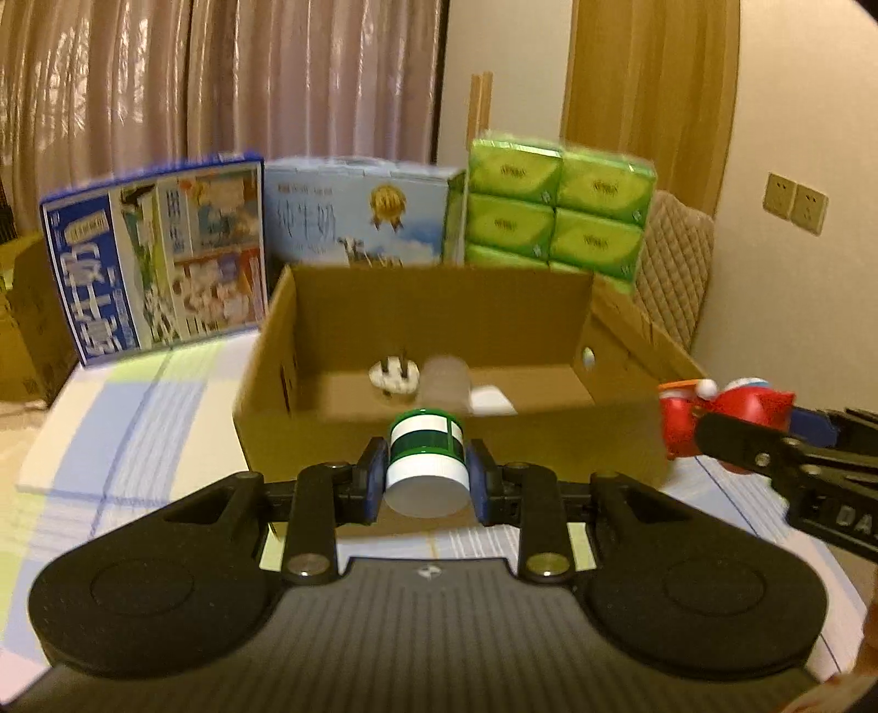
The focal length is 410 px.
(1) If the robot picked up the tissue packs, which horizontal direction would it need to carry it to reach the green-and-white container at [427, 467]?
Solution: left
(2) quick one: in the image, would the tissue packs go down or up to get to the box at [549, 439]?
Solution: down
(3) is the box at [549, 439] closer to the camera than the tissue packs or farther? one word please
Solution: closer
